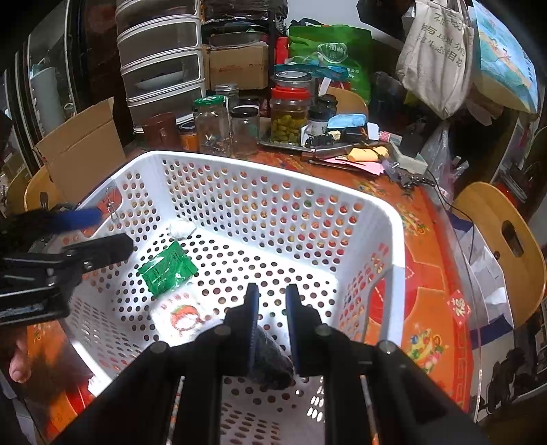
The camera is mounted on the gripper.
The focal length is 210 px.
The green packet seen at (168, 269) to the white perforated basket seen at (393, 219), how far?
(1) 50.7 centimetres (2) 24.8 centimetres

2

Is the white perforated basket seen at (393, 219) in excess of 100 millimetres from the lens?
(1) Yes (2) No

1

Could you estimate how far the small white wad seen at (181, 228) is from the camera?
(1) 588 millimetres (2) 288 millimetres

2

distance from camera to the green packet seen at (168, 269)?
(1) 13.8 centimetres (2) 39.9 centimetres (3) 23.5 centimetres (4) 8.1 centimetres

3

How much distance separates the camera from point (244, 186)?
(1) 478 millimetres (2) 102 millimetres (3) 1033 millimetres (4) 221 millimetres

4

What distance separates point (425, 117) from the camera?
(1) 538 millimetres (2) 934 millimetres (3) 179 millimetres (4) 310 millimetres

1

